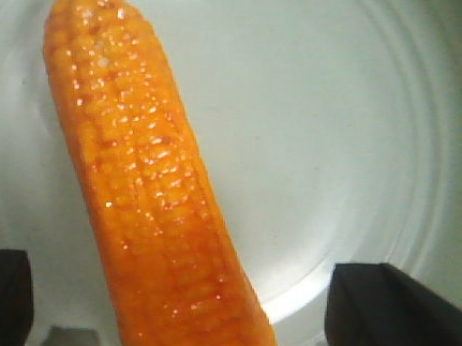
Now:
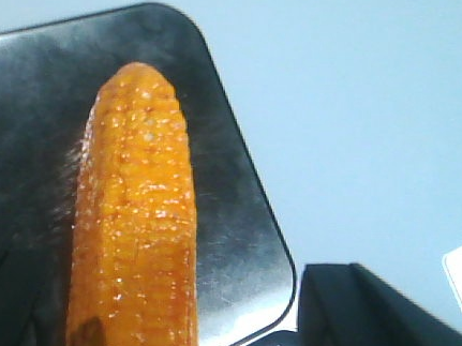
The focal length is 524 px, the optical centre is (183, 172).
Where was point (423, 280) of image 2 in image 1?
out of view
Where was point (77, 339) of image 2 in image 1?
moved
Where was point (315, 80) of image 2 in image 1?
out of view
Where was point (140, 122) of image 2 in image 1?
moved
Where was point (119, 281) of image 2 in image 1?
moved
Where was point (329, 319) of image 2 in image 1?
on the gripper
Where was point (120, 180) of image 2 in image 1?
moved
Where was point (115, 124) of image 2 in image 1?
moved
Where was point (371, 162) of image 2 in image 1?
out of view
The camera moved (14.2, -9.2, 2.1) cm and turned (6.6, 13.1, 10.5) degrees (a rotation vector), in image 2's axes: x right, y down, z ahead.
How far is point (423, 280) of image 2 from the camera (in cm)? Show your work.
In image 1: out of view, so can't triangulate
Estimated depth: about 28.2 cm
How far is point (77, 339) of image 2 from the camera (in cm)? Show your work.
In image 1: it moved, so can't triangulate
Estimated depth: about 15.5 cm
